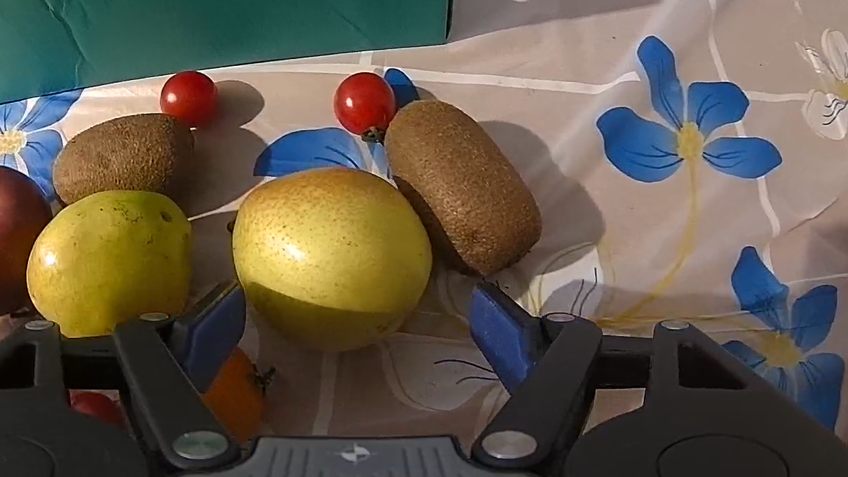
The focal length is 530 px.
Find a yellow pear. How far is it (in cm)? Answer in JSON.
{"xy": [332, 252], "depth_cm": 14.9}
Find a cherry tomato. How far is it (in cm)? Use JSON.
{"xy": [187, 95], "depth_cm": 22.0}
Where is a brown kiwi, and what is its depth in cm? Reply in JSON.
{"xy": [480, 215], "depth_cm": 16.5}
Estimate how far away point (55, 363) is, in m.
0.07
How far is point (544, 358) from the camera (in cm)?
7.7
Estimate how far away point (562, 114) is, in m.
0.22
